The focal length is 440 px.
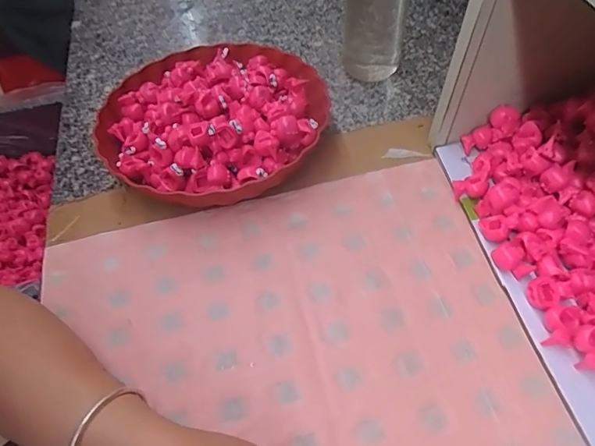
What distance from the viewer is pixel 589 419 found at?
0.310m

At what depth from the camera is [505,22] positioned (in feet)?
1.152

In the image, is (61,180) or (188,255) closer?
(188,255)

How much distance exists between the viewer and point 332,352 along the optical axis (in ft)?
1.159

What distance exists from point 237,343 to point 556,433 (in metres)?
0.242

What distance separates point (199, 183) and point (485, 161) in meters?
0.266

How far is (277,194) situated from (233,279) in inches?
4.05

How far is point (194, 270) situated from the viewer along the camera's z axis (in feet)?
1.311

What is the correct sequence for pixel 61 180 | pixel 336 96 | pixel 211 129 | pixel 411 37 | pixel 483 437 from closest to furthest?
pixel 483 437 → pixel 211 129 → pixel 61 180 → pixel 336 96 → pixel 411 37

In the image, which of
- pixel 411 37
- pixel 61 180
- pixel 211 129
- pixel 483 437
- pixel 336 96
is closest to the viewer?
pixel 483 437

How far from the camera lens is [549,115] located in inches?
16.32

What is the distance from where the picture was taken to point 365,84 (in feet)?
1.783

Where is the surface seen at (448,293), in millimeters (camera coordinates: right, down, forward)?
(130, 61, 381)

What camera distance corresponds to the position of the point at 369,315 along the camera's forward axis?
1.214 ft

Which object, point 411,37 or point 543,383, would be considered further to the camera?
point 411,37

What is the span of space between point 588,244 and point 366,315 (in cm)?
18.8

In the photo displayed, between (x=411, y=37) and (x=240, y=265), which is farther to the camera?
(x=411, y=37)

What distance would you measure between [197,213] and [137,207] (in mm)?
61

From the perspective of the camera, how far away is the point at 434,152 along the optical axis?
1.521 feet

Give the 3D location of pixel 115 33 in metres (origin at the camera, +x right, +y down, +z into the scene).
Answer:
(-0.236, -0.247, 0.574)

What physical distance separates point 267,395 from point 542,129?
0.345 m

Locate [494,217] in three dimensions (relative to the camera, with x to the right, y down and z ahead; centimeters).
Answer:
(17.4, -0.4, 39.1)

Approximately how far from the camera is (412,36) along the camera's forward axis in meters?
0.594
